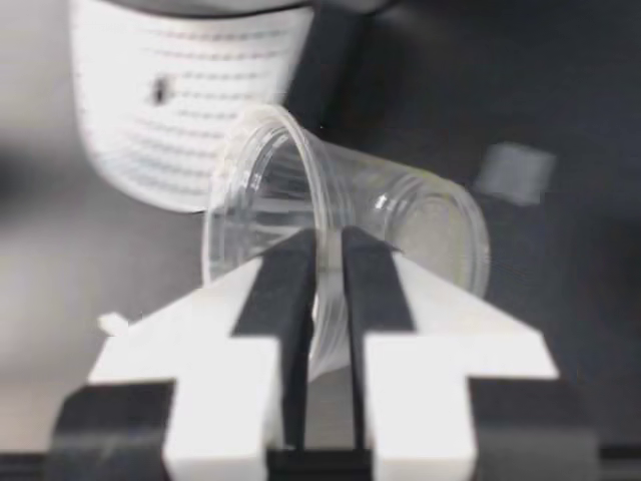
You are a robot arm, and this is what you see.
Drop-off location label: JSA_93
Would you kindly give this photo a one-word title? Cup
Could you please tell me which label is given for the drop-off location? JSA_93
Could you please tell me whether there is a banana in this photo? No, there isn't.
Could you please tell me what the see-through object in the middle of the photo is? A clear plastic cup
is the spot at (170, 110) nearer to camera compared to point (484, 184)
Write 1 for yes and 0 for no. 0
